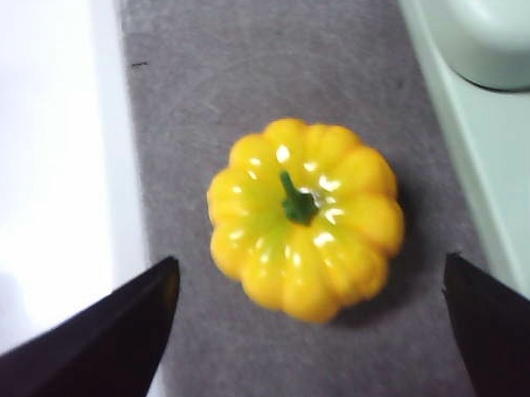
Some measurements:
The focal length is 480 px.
Along the tool axis, the pumpkin located at (305, 217) sits beyond the tool tip by 0.05 m.
